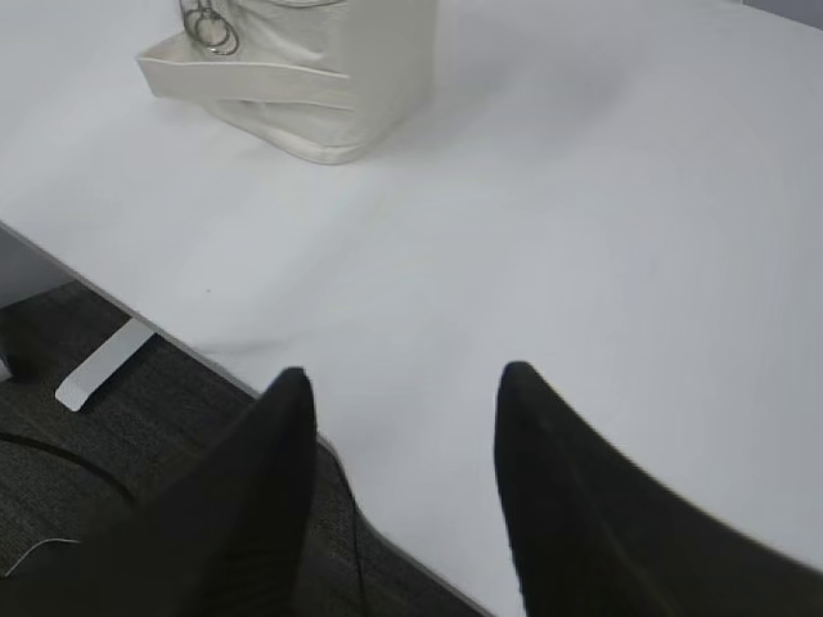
Q: Measured only along the gripper's pointing direction, how far away from the fingertips is the bag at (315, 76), in inches? Format: JSON
A: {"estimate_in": 13}
Q: Looking at the image, is the bag situated on the gripper's left or right? Format: JSON
A: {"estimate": "left"}
Q: How should the TCP move vertically in its camera image, up or down, to point straight at the bag? Format: JSON
A: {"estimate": "up"}
